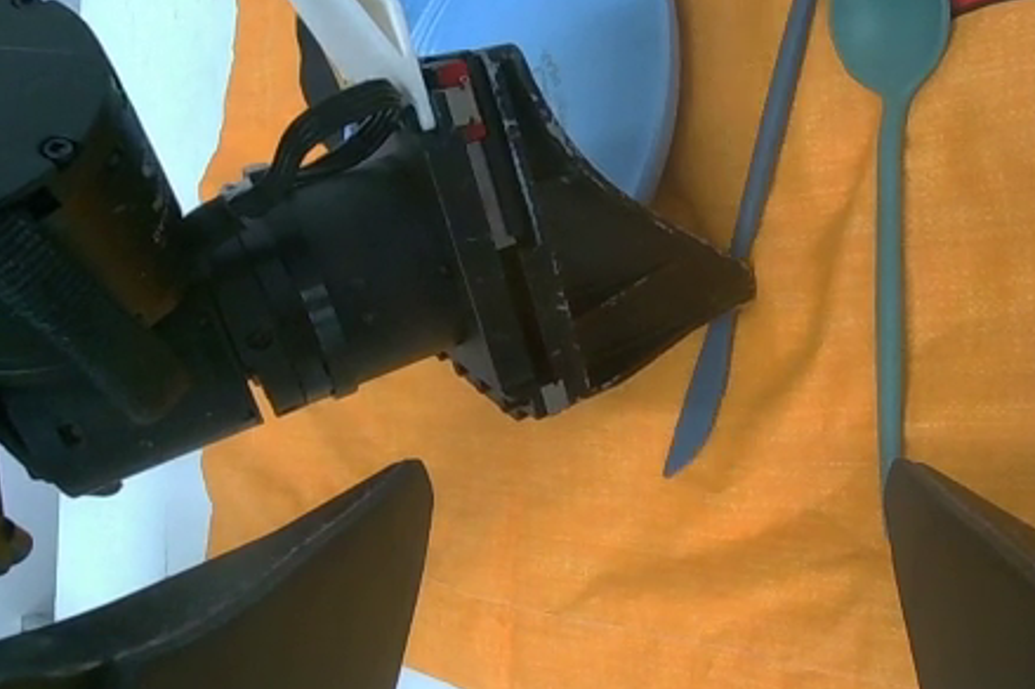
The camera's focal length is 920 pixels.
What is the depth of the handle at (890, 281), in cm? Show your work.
Actual span ~ 11.1 cm
Edges: (888, 470), (893, 98)
Apparent span = sqrt((893 - 888)**2 + (470 - 98)**2) = 372 px
Depth = focal length * actual span / apparent span = 920 * 11.1 / 372 = 27.5 cm
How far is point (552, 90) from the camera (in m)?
0.377
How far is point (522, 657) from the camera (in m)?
0.373
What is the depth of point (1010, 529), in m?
0.109
